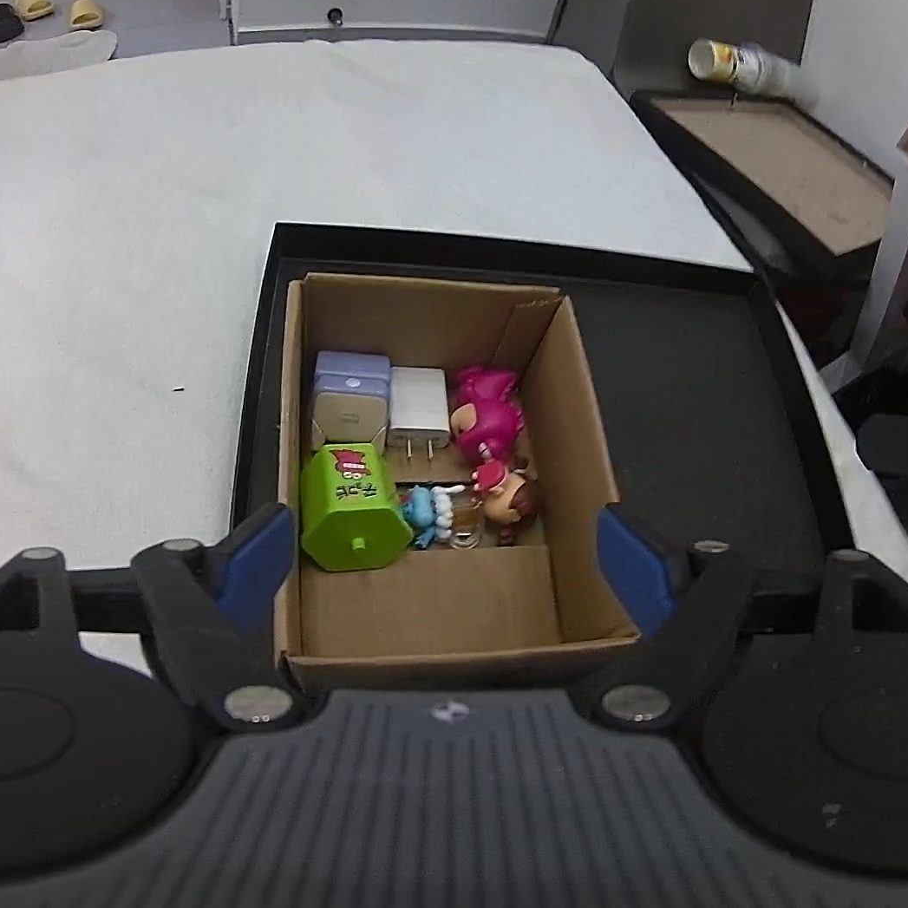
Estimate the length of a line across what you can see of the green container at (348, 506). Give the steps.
Actual span ≈ 6.9 cm
Edge pixels: (356, 441), (356, 571)
Span in pixels = 571 - 441 = 130 px
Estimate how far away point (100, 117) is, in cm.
56.7
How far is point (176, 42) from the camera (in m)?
1.558
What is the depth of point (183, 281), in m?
0.453
